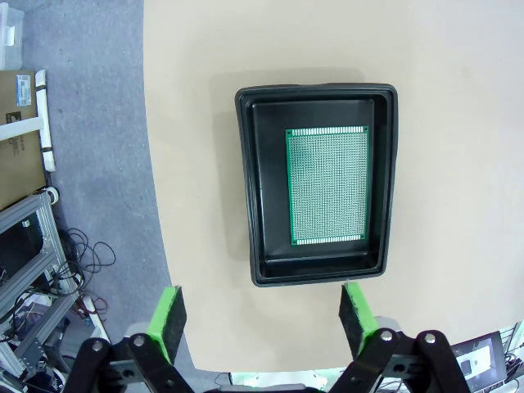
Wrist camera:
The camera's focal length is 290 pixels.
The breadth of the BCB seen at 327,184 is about 8.1 centimetres.
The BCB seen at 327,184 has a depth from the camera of 28.1 centimetres.
